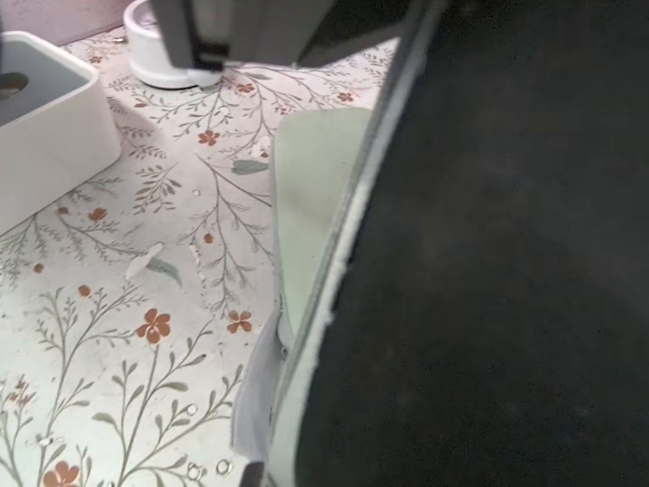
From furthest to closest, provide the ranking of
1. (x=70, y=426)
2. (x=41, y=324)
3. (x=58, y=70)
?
1. (x=58, y=70)
2. (x=41, y=324)
3. (x=70, y=426)

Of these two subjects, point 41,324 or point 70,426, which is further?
point 41,324

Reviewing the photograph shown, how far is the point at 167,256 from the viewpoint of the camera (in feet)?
0.85

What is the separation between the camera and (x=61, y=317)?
22.5 centimetres

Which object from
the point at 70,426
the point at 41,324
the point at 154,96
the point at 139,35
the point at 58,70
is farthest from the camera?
the point at 154,96

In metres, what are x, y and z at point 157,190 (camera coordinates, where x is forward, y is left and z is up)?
(0.296, 0.120, 0.035)

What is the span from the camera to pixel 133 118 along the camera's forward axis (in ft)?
1.16

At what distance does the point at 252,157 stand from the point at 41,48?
0.18 m

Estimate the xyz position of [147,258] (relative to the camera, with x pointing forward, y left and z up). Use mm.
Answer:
(257, 110, -9)

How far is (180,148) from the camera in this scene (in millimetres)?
328

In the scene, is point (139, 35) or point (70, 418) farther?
point (139, 35)

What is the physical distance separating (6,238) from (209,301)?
0.14m

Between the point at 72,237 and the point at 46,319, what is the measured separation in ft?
0.19

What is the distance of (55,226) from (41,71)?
10.8 cm

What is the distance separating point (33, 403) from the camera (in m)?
0.20

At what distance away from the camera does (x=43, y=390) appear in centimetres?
20.0

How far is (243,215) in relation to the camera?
286 millimetres

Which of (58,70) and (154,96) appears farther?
(154,96)

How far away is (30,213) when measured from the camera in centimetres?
26.9

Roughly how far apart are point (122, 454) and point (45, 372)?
0.203 ft

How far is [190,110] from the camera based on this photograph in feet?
1.19

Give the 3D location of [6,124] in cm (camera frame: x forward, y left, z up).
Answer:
(23.5, 18.8, 6.6)

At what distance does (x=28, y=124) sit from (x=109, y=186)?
6.4 centimetres
